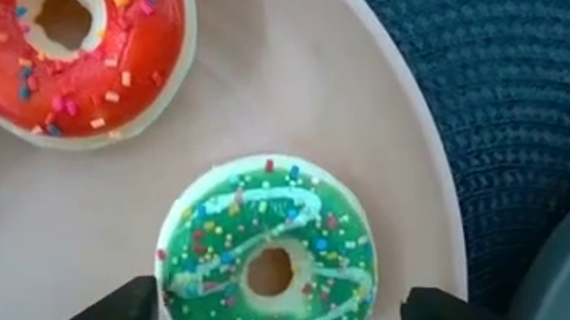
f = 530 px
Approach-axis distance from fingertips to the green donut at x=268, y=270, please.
Approximately 1.2 centimeters.
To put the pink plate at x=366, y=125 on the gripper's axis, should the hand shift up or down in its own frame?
Go up.
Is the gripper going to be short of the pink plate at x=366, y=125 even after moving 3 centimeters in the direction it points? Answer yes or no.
No
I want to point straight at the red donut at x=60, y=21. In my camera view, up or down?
Go up.
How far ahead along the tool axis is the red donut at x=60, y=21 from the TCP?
0.6 centimeters along the approach axis.
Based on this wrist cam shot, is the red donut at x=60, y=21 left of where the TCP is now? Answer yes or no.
Yes
